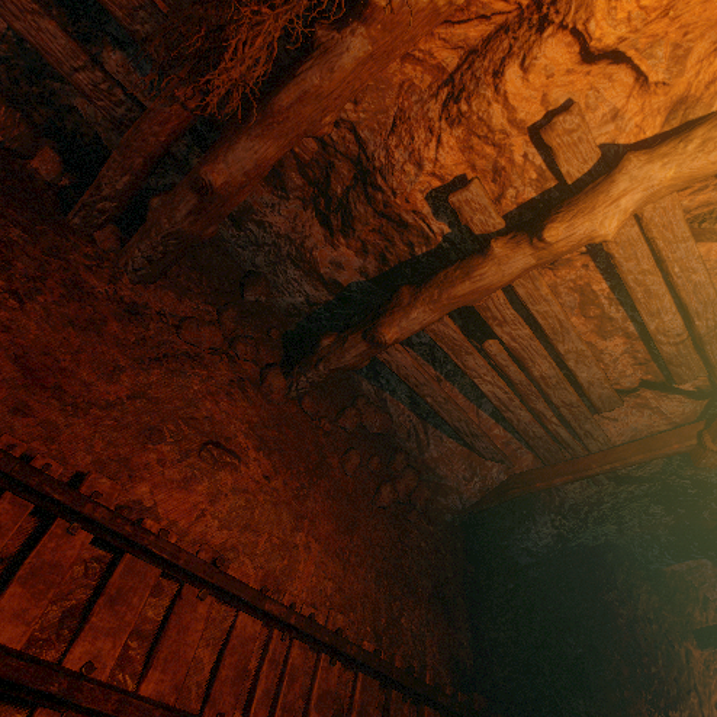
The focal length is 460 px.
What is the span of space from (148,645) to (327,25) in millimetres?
3470

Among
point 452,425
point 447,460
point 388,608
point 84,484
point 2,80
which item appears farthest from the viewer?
point 447,460

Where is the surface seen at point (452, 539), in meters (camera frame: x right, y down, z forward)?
(1.11, 2.12, 5.34)

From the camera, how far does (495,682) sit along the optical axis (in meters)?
4.96

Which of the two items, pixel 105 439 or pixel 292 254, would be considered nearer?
pixel 105 439

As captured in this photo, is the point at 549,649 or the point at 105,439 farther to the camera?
the point at 549,649

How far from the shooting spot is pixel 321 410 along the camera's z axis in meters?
4.65

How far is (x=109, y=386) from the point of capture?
318cm

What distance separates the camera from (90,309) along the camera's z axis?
323cm

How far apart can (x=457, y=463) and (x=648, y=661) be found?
4.16 m

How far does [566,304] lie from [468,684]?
12.8 feet

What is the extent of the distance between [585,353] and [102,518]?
12.2ft

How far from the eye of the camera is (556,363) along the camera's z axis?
4398mm

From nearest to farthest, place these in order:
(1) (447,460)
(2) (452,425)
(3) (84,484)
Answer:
(3) (84,484)
(2) (452,425)
(1) (447,460)

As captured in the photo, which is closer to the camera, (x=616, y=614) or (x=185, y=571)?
(x=185, y=571)

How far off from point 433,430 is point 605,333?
2.09m

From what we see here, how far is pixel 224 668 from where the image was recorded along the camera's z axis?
9.16 feet

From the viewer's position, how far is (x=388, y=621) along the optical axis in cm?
407

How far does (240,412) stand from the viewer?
12.3ft

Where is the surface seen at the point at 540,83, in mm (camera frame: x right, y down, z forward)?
(1056, -1581, 2640)

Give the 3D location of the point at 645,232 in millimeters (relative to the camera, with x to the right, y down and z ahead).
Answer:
(2015, -876, 3156)

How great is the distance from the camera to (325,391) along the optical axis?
4814 mm

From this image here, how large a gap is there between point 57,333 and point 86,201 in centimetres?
96
